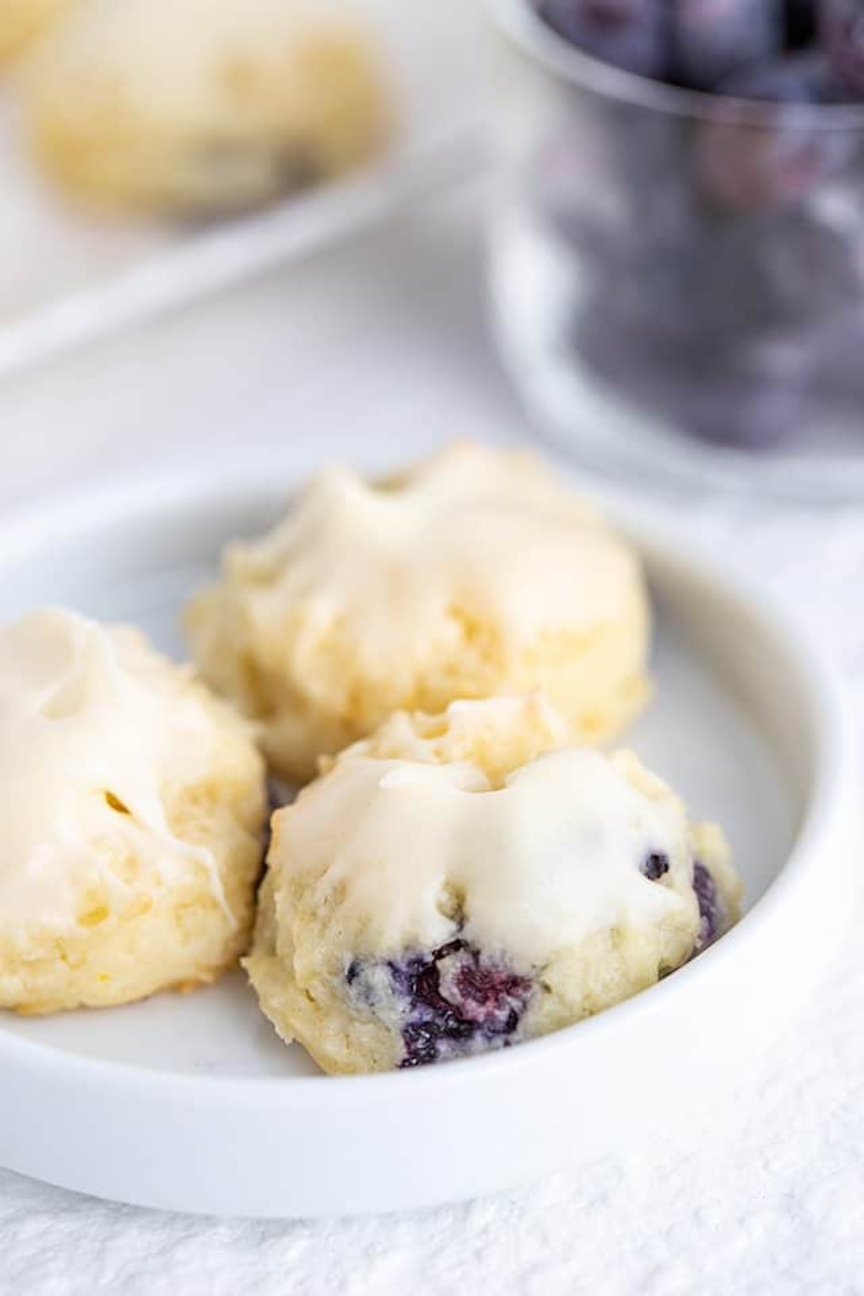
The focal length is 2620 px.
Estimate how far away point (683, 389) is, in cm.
43.1
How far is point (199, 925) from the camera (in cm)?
31.0
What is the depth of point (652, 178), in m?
0.409
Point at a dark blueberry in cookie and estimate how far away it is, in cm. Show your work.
Position in the image: (444, 999)
Opposite edges: (346, 980), (523, 1011)
Apparent size = sqrt((523 - 346)^2 + (1011 - 980)^2) = 180 px
Physical size: about 2.0 cm
Distance = focal length * physical size / apparent size = 2620 * 2.0 / 180 = 29.1 cm
